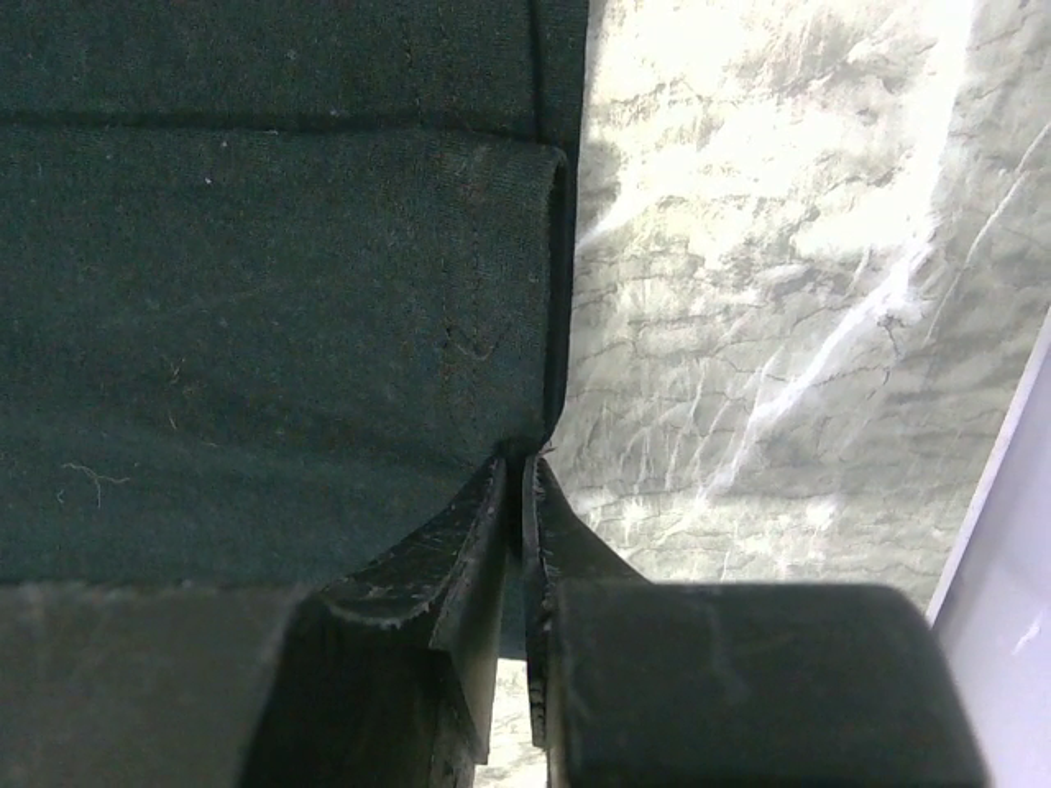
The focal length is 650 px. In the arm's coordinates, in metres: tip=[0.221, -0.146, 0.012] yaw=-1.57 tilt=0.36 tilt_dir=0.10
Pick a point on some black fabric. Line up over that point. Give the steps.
Black fabric: at (286, 237)
Going straight down, the gripper lands at: (515, 470)
Offset right in the image ≈ -0.044 m
Offset up in the image ≈ 0.054 m
Image right, in the arm's axes = (cos(yaw), sin(yaw)) = (cos(-1.57), sin(-1.57)) = (0.001, -1.000)
Image up, in the arm's axes = (-sin(yaw), cos(yaw)) = (1.000, 0.001)
Move = offset right × image right + offset up × image up = -0.044 × (0.001, -1.000) + 0.054 × (1.000, 0.001) = (0.054, 0.044) m
Goal = tip + move = (0.221, -0.146) + (0.054, 0.044) = (0.275, -0.102) m
Distance to move = √(0.054² + 0.044²) = 0.070 m
Lined up before the move (within 0.02 m)? 0.070 ≥ 0.02, so no
